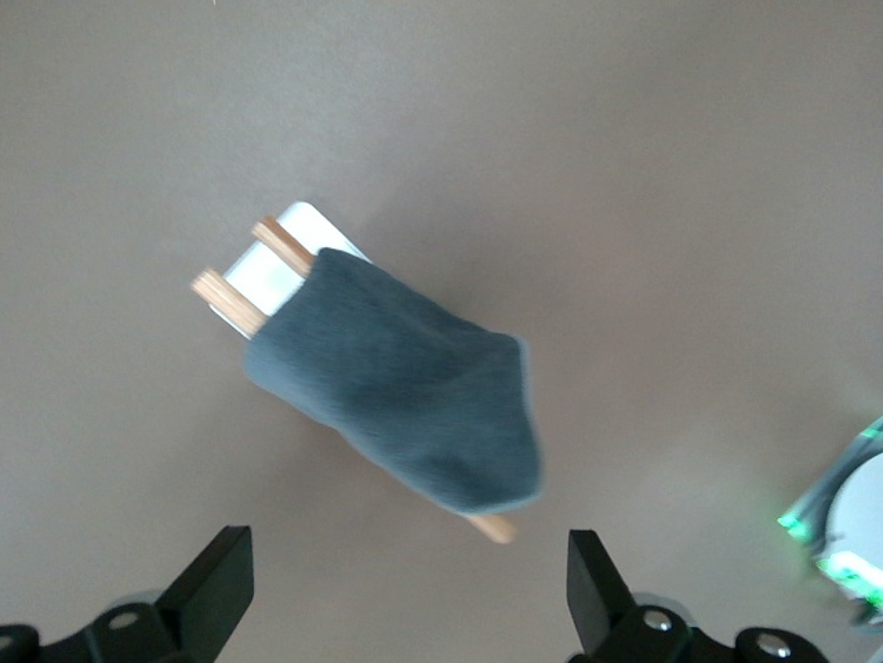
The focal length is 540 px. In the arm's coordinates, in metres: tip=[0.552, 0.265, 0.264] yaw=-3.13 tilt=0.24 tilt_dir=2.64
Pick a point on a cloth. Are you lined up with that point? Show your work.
Cloth: at (402, 392)
Spot straight below the gripper: (375, 400)
Error right in the picture ≈ 0.016 m
Error up in the picture ≈ 0.001 m
Picture right, in the arm's axes = (cos(yaw), sin(yaw)) = (cos(-3.13), sin(-3.13)) = (-1.000, -0.012)
Picture up, in the arm's axes = (-sin(yaw), cos(yaw)) = (0.012, -1.000)
Move = error right × picture right + error up × picture up = 0.016 × (-1.000, -0.012) + 0.001 × (0.012, -1.000) = (-0.016, -0.001) m
Target = tip + move = (0.552, 0.265) + (-0.016, -0.001) = (0.536, 0.264) m
Length of the move = √((-0.016)² + (-0.001)²) = 0.016 m
Lined up (within 0.02 m)? 0.016 < 0.02, so yes
